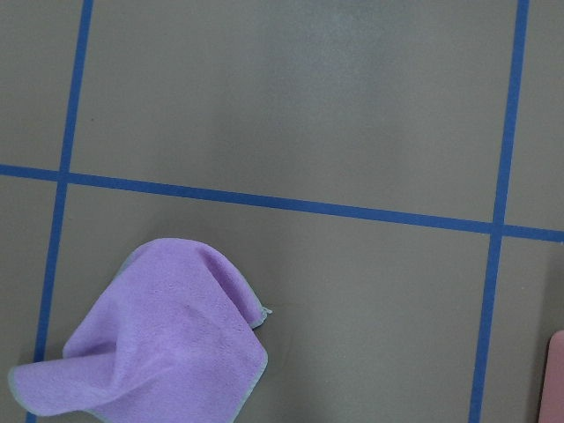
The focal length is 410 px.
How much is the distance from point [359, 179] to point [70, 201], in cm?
27.0 cm
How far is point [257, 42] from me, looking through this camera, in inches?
14.8 in
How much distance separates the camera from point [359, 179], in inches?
14.5 in
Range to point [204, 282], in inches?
13.4 in
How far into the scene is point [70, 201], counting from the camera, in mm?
385 mm
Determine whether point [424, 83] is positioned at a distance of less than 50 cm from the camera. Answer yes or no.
yes
